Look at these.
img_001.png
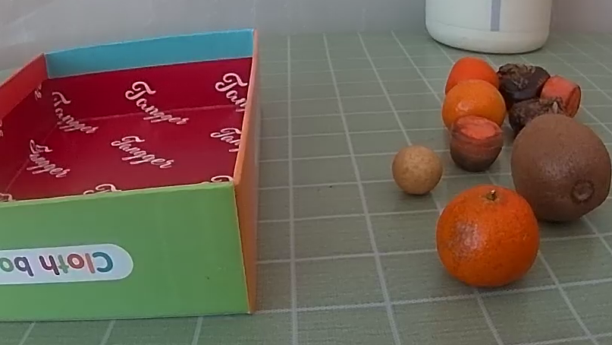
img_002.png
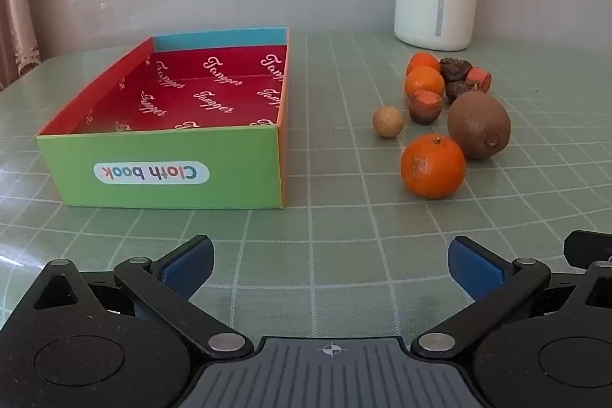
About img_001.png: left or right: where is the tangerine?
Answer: right
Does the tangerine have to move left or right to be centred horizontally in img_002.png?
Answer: left
